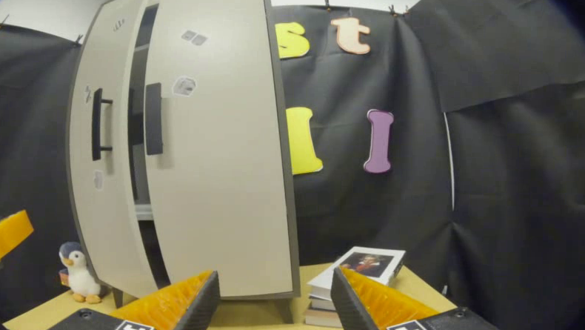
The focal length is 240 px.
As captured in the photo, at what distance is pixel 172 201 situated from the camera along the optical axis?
374 millimetres

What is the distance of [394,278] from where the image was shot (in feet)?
1.71

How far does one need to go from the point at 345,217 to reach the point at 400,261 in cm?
40.1

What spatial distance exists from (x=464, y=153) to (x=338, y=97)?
614 mm

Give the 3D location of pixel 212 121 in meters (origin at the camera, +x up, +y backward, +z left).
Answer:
(0.085, -0.384, 0.134)

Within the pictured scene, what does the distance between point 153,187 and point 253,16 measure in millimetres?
432

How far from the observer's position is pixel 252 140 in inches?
15.54

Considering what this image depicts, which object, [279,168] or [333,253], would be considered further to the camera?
[333,253]

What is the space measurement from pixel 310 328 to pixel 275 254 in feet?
0.78

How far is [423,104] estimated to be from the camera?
92.6 centimetres

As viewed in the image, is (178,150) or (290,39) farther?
(290,39)

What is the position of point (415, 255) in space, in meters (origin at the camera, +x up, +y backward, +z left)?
(-0.464, -0.933, -0.592)

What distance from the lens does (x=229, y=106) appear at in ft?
1.27

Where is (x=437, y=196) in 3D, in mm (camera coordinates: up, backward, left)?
(-149, -927, -663)

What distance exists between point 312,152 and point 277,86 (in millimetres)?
523

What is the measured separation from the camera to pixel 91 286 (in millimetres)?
395

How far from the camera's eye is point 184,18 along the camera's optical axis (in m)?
0.37

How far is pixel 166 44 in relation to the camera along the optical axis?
1.205 ft

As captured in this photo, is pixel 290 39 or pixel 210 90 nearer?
pixel 210 90

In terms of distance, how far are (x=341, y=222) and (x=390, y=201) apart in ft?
0.78

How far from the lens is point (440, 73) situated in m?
0.87
